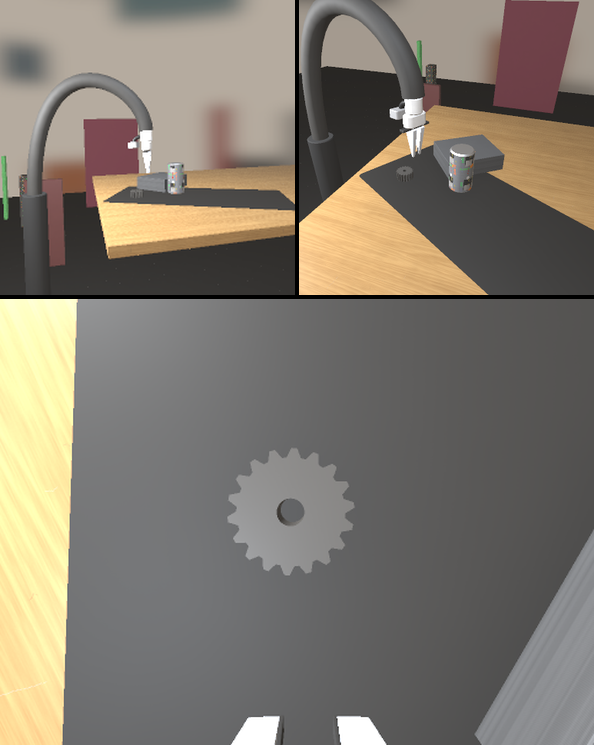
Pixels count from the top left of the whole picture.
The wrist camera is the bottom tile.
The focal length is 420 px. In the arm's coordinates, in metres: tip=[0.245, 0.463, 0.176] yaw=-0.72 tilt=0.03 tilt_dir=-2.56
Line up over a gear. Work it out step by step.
Gear: at (265, 512)
Going straight down, the gripper lands at: (309, 612)
Error right in the picture ≈ -0.017 m
Error up in the picture ≈ 0.046 m
Picture right, in the arm's axes = (cos(yaw), sin(yaw)) = (cos(-0.72), sin(-0.72)) = (0.752, -0.659)
Picture up, in the arm's axes = (-sin(yaw), cos(yaw)) = (0.659, 0.752)
Move = error right × picture right + error up × picture up = -0.017 × (0.752, -0.659) + 0.046 × (0.659, 0.752) = (0.018, 0.046) m
Target = tip + move = (0.245, 0.463) + (0.018, 0.046) = (0.263, 0.509) m
Length of the move = √(0.018² + 0.046²) = 0.049 m
Lined up to begin with (within 0.02 m)? 0.049 ≥ 0.02, so no
